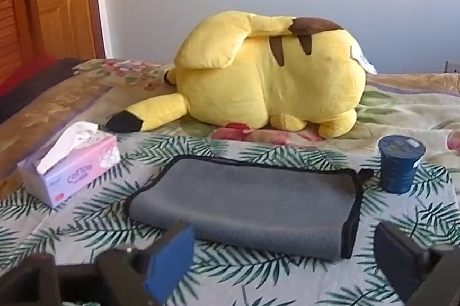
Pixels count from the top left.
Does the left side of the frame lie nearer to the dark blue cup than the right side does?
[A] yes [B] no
[B]

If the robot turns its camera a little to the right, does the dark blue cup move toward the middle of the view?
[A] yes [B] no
[A]

